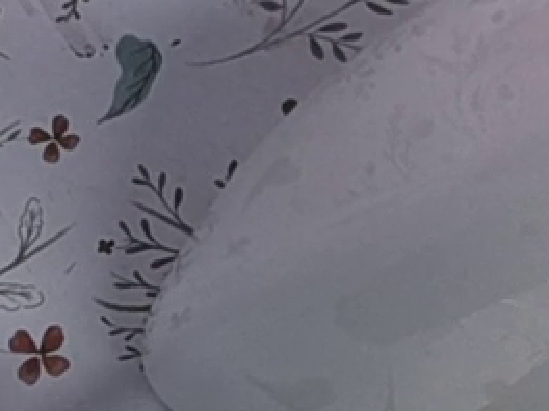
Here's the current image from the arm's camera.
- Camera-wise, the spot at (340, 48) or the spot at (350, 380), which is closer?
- the spot at (350, 380)
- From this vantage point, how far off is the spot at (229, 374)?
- about 12.4 centimeters
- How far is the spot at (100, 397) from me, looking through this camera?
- about 15.5 centimeters
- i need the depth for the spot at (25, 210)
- about 16.7 centimeters
